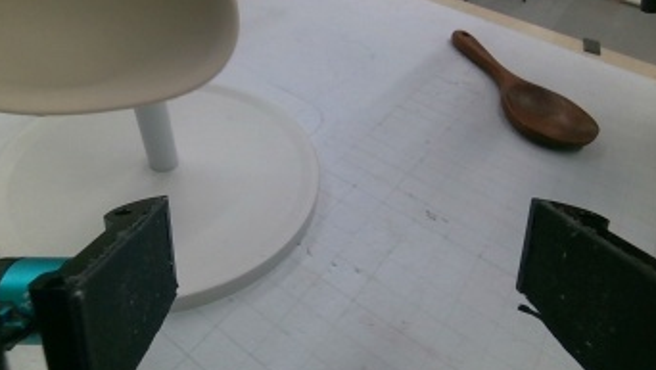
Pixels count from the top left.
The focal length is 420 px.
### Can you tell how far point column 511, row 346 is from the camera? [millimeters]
225 mm

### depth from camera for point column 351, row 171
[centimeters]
31 cm

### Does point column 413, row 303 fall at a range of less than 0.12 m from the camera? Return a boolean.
false

